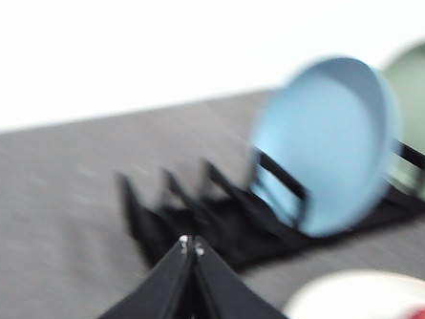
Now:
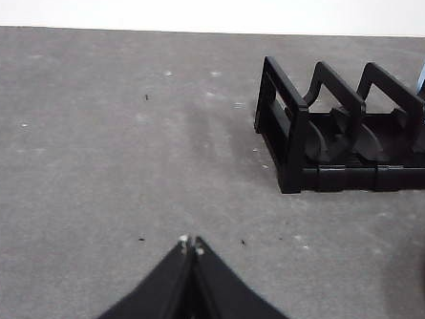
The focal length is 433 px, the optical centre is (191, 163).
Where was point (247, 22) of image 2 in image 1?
[107, 99]
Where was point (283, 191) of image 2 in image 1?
hidden
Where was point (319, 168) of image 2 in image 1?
hidden
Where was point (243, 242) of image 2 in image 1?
out of view
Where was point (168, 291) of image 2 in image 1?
on the gripper
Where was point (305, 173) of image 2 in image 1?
hidden
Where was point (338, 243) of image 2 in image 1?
out of view
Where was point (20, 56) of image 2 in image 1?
out of view
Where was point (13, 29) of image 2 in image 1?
out of view
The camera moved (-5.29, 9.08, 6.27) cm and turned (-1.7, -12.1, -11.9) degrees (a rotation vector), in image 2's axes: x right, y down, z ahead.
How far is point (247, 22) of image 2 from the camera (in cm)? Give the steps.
In image 1: (107, 99)
Lens distortion: small
Without the rotation = (107, 99) rotated by (1.7, 12.1, 11.9) degrees = (215, 81)
Shift in y = 81 − 22 = 59 px
Pixels from centre = 81 − 163 = -82 px
Depth = (focal length × move down − pixels from centre × move ahead) / shift = (433 × 9.08 − (-82) × 6.27) / 59 = (3931.64 − (-514.14)) / 59 = 4445.78 / 59 = 75.4 cm
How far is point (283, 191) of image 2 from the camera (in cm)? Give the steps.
In image 1: hidden, so can't triangulate
Depth ≈ 36.2 cm
